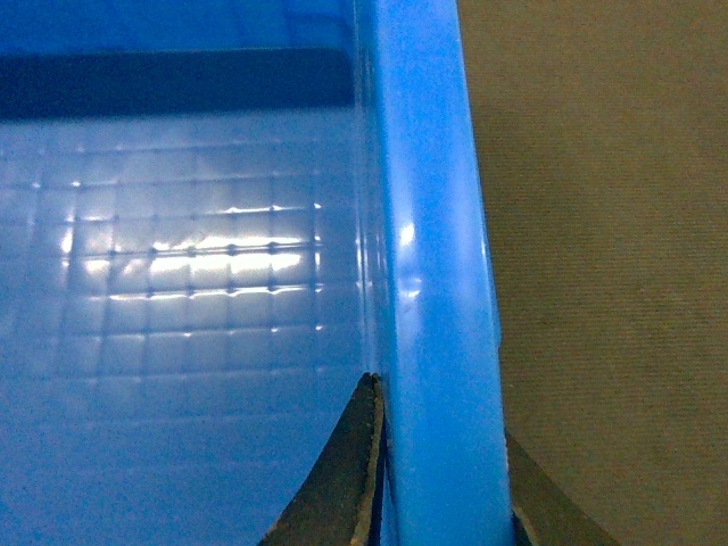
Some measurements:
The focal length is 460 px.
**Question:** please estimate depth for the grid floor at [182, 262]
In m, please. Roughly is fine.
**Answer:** 0.24 m

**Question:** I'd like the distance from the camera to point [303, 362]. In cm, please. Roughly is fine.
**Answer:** 22 cm

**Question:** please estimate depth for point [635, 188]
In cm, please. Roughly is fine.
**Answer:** 26 cm

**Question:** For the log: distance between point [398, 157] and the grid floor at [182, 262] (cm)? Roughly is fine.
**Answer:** 19 cm

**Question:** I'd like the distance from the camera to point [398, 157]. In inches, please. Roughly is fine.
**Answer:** 3 in

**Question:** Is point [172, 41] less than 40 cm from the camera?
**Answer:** yes

